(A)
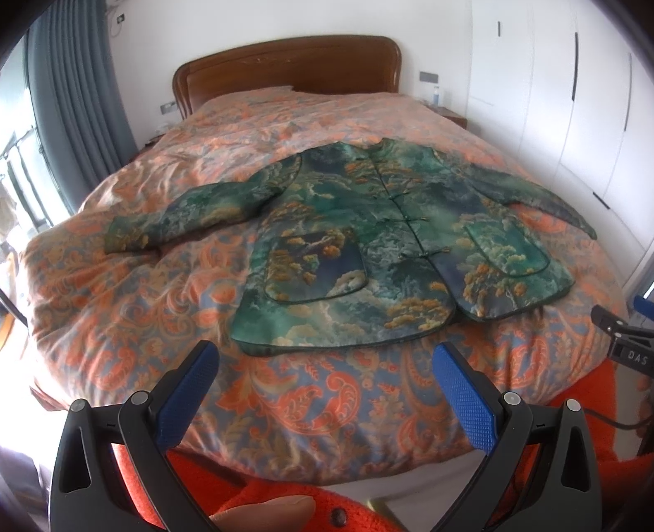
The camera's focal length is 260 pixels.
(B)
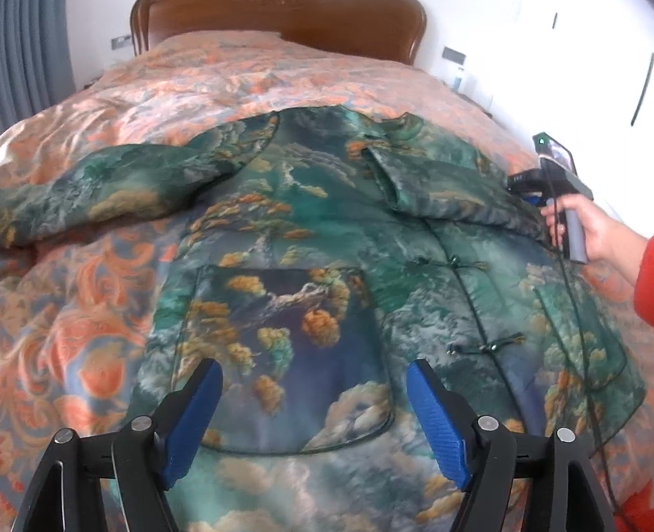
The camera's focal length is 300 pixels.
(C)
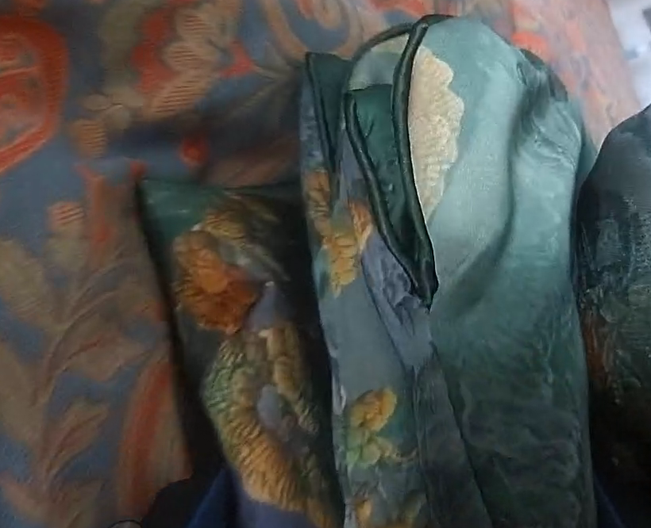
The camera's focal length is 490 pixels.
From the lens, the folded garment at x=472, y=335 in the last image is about 8.2 cm away.
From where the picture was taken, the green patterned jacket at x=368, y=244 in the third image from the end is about 37.9 cm away.
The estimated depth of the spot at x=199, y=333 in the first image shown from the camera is 31.9 cm.
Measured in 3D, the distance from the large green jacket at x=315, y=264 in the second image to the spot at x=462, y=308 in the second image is 13.4 cm.
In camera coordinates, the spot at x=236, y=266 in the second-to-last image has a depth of 22.7 cm.
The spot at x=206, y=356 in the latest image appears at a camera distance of 10.0 cm.
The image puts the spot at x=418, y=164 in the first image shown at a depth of 60.5 cm.
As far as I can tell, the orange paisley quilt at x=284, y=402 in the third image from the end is 25.7 cm from the camera.
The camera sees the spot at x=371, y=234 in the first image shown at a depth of 39.8 cm.
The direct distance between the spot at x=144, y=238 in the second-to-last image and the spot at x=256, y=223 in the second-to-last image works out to 12.9 cm.
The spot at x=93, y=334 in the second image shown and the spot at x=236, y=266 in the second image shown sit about 14.4 cm from each other.
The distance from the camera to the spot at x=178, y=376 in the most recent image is 10.4 cm.
